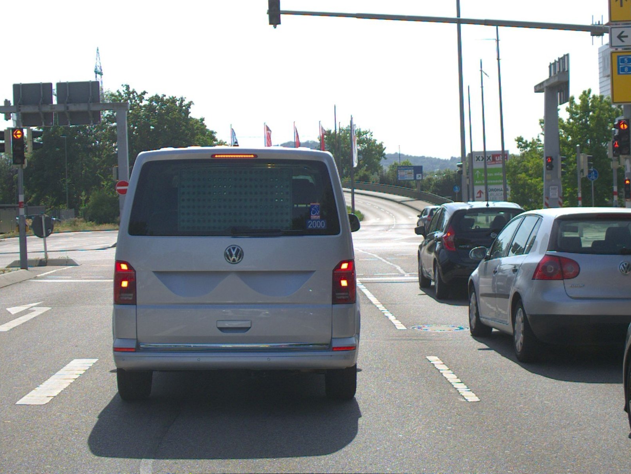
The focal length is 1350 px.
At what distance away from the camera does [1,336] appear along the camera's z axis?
15586 millimetres

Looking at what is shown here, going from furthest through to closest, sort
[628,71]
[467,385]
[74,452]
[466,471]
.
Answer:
[628,71] > [467,385] > [74,452] > [466,471]

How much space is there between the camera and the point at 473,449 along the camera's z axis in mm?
8519

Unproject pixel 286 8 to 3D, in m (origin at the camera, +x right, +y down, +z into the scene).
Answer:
(-0.64, -5.08, 30.21)

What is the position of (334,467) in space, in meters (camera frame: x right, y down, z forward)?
(0.11, 1.34, 7.95)

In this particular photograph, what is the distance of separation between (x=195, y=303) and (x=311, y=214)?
1066 mm

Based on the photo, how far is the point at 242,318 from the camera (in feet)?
32.1

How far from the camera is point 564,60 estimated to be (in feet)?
172

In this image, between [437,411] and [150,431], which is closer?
[150,431]

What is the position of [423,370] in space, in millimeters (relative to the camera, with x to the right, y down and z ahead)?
(993, 1218, 12465)

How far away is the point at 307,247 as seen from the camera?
9.82 meters

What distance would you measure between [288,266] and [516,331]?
14.8 feet

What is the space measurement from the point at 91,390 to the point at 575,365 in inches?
181

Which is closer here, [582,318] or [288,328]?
[288,328]

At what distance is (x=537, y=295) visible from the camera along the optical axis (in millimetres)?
12626

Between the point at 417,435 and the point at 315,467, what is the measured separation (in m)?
1.28

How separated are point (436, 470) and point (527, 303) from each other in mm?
5418

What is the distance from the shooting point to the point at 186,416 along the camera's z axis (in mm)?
9796

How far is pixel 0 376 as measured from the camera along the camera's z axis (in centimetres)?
1194

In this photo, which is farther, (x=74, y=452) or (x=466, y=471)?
(x=74, y=452)

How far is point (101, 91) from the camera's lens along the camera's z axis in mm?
56636

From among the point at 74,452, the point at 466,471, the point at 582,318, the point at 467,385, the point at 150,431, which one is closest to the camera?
the point at 466,471

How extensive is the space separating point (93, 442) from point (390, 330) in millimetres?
7850
